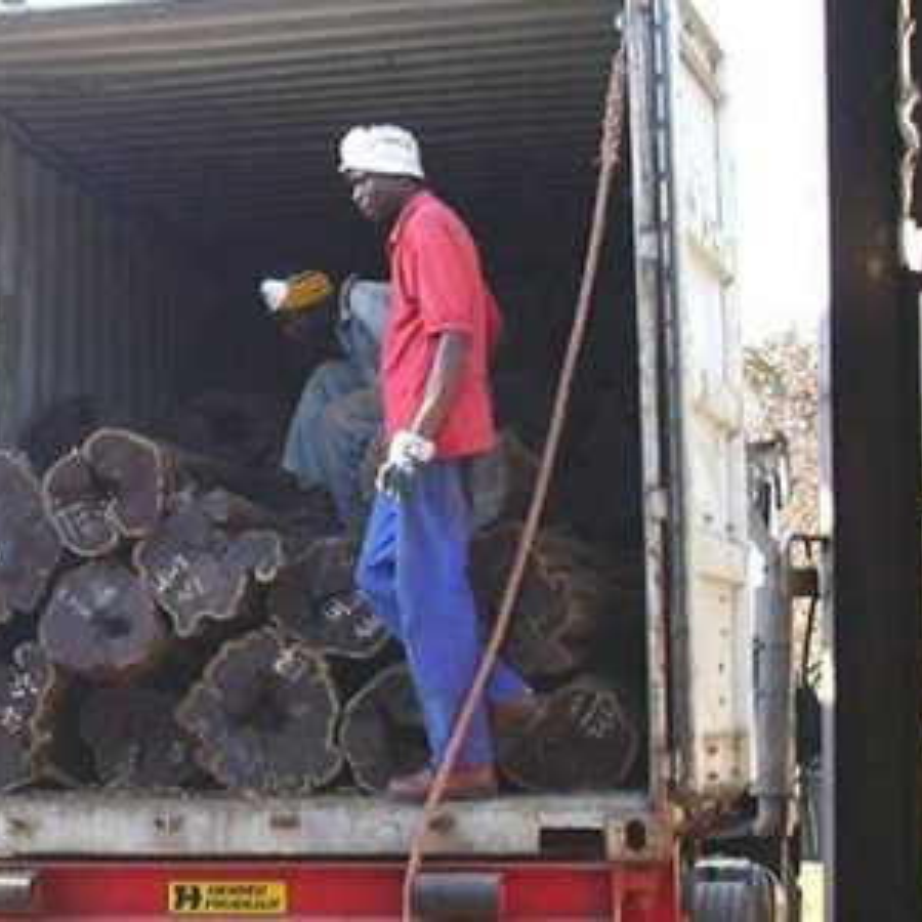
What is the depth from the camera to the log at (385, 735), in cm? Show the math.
Opposite edges: (369, 678), (397, 778)
True span parallel to the image plane ≈ 30.2 cm
Span in pixels = √((397 - 369)² + (778 - 678)²) = 104 px
Focal length ≈ 2440 px
Distance from the camera = focal length × true span / span in pixels = 2440 × 30.2 / 104 = 708.5 cm
